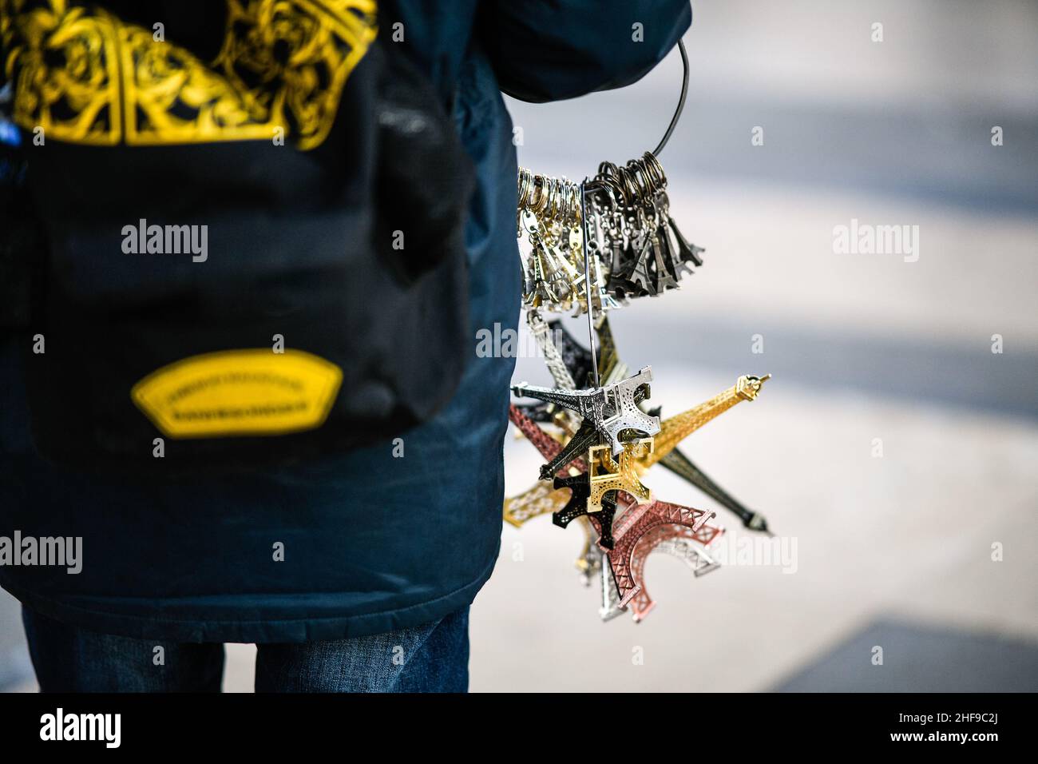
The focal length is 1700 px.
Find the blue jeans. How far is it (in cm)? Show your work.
Location: (274, 663)
Opposite edges: (34, 660), (467, 663)
Size in the image = √((467 − 34)² + (663 − 660)²) = 433 px
Actual size ≈ 39.0 cm
Depth = focal length × actual size ÷ size in the image = 1700 × 39.0 ÷ 433 = 153.1 cm
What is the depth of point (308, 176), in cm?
132.2
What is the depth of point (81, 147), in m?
1.316
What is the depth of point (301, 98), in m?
1.322
